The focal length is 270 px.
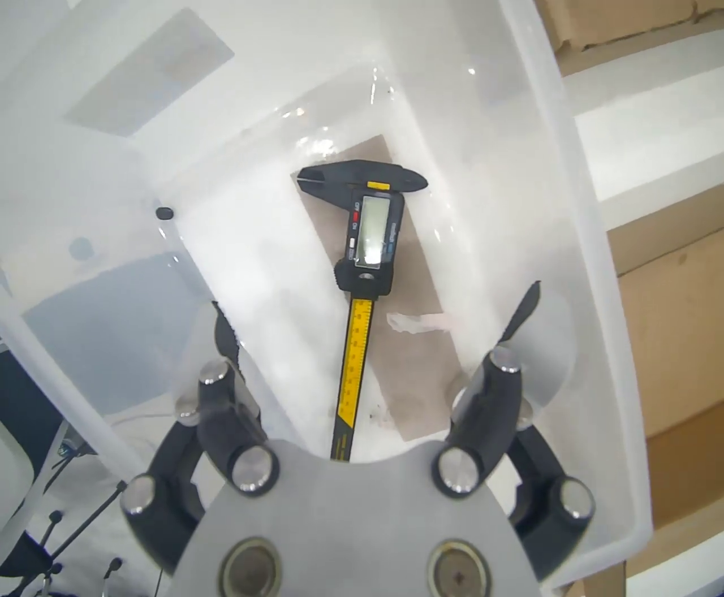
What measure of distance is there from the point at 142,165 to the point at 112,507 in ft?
5.74

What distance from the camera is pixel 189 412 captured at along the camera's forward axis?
0.252ft

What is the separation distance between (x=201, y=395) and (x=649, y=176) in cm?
26.5

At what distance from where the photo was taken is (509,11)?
6.2 centimetres

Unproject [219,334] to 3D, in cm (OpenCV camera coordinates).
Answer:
(-5.2, 1.7, 9.8)

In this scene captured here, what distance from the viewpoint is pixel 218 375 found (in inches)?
3.18

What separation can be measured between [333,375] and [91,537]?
6.857ft

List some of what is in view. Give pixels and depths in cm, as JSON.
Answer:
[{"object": "caliper", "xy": [369, 237], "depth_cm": 15.4}]

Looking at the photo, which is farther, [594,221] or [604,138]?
[604,138]

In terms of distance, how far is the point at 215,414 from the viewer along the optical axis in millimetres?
72

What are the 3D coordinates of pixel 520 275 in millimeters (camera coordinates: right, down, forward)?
(105, -8, 177)

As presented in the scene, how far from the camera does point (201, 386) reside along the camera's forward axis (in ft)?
0.26

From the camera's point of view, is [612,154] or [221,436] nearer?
[221,436]

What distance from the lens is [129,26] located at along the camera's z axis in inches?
2.61

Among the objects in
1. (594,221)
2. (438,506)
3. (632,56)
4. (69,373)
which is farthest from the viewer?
(632,56)

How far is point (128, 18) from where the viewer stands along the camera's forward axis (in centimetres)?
6.4

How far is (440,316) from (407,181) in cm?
9.1

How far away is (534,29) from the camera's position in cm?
6.2
